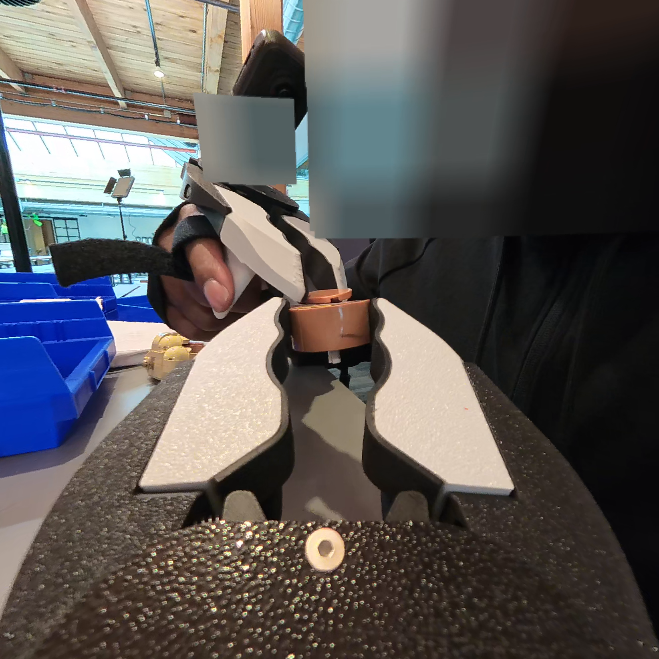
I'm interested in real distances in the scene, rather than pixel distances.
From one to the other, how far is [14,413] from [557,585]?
0.356 metres

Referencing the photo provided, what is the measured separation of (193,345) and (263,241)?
0.335 m

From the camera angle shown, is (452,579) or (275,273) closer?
(452,579)

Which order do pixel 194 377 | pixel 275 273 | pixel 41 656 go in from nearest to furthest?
pixel 41 656, pixel 194 377, pixel 275 273

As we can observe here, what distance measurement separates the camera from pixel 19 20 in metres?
3.440

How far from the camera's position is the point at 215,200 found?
160 mm

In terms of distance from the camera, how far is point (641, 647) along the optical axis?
0.043 meters

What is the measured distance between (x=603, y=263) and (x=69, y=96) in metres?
6.893

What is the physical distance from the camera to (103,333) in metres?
0.440

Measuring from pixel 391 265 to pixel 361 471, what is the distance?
224 millimetres

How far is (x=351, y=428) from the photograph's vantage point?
12.66 inches

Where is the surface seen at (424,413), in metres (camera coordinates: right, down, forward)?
(0.022, 0.020, 0.076)

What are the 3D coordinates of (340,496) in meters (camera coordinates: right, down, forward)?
(0.008, 0.119, 0.230)

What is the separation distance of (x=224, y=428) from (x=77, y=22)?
5.444 m

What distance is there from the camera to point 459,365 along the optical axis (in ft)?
0.299

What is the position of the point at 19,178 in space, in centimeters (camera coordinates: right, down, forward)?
(-481.5, -234.4, 500.0)

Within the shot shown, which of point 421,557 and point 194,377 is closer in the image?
point 421,557

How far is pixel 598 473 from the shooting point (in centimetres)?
17.7

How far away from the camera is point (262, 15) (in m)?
1.521

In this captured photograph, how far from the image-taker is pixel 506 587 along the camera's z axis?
4.5 centimetres

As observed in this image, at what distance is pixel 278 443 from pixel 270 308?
0.058m

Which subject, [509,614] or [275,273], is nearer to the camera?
[509,614]

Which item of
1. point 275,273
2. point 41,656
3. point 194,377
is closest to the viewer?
point 41,656
